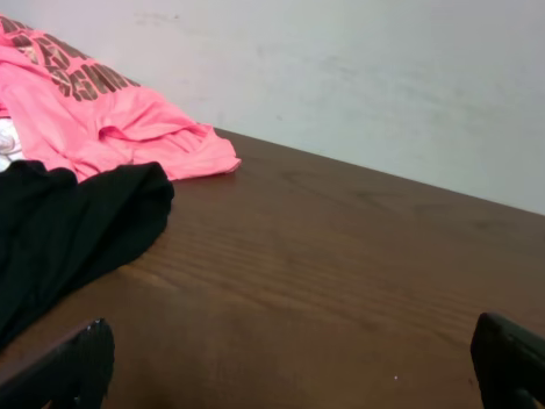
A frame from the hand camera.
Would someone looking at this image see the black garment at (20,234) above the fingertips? Yes.
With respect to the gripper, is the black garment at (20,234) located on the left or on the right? Left.
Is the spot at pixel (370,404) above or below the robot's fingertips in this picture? Below.
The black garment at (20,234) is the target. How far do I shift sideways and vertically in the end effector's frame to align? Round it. Left by 0.18 meters, down by 0.06 meters.
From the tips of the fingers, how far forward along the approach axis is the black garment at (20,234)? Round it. Around 0.15 meters.
